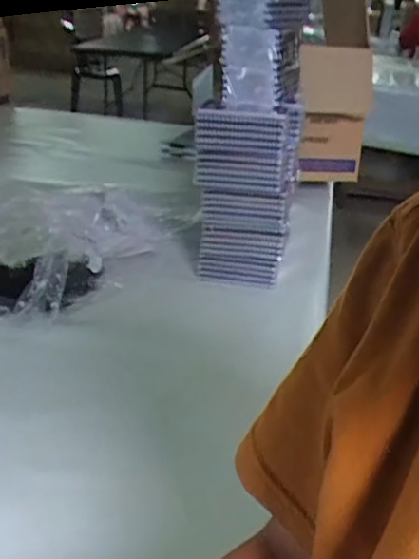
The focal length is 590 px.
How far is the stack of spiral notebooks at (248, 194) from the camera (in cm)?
94.8
